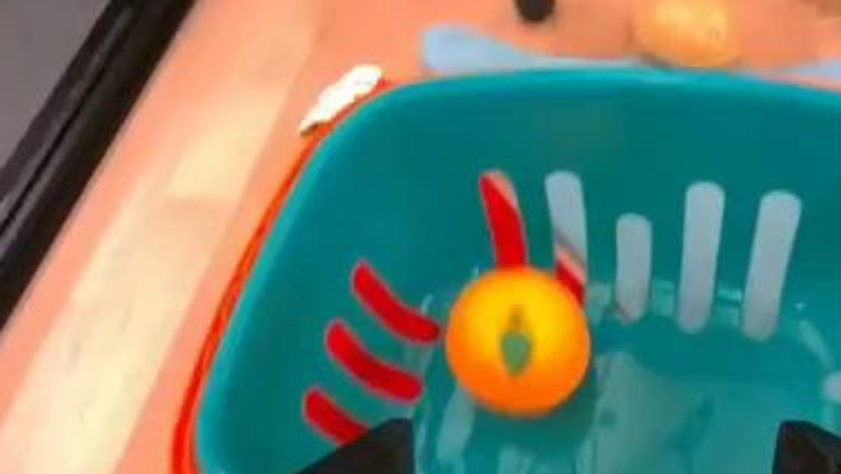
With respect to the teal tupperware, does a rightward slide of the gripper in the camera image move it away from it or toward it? Toward it
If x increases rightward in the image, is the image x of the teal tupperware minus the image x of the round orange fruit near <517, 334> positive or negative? Positive
